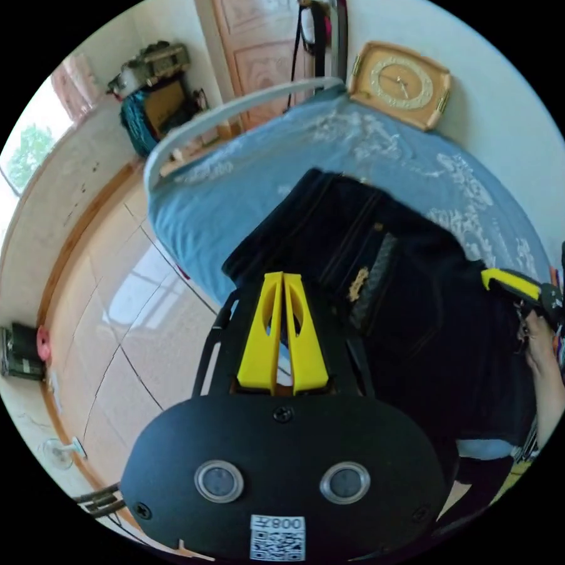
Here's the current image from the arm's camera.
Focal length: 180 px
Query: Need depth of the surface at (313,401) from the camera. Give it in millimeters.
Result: 51
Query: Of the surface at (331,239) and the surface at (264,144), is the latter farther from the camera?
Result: Yes.
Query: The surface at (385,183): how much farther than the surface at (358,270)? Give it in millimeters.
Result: 138
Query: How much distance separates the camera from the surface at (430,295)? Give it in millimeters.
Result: 253
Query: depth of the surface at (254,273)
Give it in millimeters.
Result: 230
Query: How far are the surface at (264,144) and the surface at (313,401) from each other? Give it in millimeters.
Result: 654
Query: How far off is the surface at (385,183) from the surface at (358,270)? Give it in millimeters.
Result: 339
